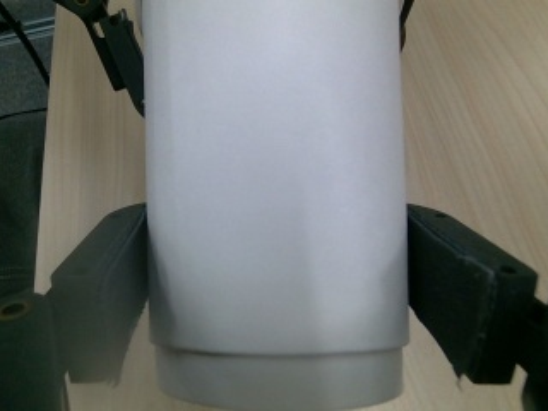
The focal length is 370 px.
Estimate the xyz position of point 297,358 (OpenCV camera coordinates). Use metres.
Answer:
(0.004, 0.029, 0.071)

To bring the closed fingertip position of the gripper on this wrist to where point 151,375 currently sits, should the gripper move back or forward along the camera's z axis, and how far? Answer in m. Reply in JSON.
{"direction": "forward", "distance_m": 0.097}

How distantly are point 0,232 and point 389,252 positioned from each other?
1.181 feet

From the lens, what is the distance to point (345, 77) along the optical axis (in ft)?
0.258

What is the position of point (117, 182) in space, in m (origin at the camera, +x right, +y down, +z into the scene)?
(-0.112, -0.017, 0.256)

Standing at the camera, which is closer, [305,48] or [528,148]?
[305,48]

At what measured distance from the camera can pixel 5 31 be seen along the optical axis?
1220 mm

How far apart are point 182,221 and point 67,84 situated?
28.3 centimetres

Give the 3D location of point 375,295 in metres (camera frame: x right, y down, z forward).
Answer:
(0.020, 0.018, 0.077)

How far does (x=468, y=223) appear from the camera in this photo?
0.249 metres

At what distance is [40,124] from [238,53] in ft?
1.254

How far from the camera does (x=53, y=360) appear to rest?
50mm

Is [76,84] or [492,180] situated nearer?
[492,180]

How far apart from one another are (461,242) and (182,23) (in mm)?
75

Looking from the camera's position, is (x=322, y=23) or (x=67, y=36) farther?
(x=67, y=36)

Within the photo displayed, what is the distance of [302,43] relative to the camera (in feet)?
0.247

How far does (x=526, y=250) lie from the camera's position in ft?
0.796

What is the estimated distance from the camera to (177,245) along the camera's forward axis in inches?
2.97

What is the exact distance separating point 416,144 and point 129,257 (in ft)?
0.793

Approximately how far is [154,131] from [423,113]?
0.808ft

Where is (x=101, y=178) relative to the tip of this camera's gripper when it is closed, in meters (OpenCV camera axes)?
(-0.122, -0.028, 0.145)

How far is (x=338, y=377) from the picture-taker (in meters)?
0.072

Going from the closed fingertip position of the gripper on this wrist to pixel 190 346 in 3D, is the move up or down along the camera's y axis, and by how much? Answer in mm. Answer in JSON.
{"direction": "down", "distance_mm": 20}

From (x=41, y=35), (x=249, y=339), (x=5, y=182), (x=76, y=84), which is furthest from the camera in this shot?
(x=41, y=35)

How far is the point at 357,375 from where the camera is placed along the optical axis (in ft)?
0.242

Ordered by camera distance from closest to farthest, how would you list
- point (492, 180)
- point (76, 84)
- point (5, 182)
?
point (492, 180)
point (76, 84)
point (5, 182)

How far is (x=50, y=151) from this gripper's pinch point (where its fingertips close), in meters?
0.233
